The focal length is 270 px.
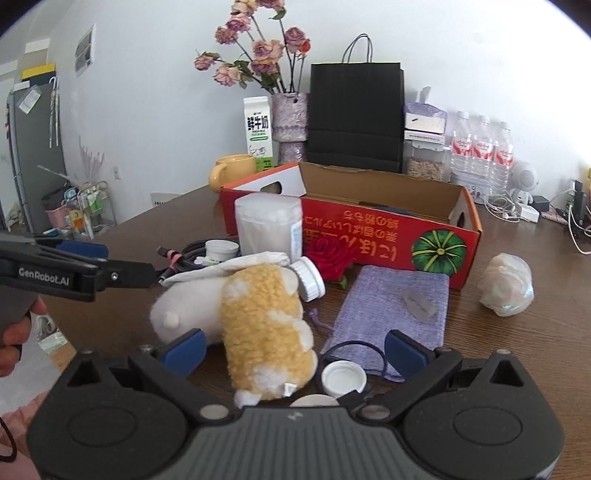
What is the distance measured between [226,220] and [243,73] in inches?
21.62

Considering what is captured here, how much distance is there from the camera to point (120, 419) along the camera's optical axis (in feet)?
0.15

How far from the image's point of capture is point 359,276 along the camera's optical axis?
0.932 feet

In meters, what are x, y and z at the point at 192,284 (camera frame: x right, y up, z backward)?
(-0.081, -0.014, -0.205)

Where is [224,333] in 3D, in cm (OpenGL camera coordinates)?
(-4.9, -4.5, -17.8)

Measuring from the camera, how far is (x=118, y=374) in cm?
7.0

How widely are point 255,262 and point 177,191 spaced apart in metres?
1.18

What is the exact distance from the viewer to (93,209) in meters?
1.37

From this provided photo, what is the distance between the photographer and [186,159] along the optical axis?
3.556ft

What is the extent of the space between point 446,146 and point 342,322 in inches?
22.29

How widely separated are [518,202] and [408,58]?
1.588 feet

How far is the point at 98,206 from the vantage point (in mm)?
1385

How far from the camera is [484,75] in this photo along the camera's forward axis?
18.48 inches

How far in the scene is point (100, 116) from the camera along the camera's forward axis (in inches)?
49.00

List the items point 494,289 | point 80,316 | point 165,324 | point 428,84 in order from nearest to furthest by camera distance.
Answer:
point 165,324 → point 494,289 → point 80,316 → point 428,84

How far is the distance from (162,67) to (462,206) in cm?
130.5

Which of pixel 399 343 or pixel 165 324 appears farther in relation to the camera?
pixel 165 324

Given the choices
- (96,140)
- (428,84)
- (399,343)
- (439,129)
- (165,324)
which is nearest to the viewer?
(399,343)

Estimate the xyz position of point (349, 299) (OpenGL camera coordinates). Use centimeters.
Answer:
(4.9, -3.1, -25.4)

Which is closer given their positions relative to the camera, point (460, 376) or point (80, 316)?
point (460, 376)

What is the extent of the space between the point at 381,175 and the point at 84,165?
2233 millimetres

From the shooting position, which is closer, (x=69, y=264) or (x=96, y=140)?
(x=69, y=264)

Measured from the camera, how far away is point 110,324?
23.1 cm
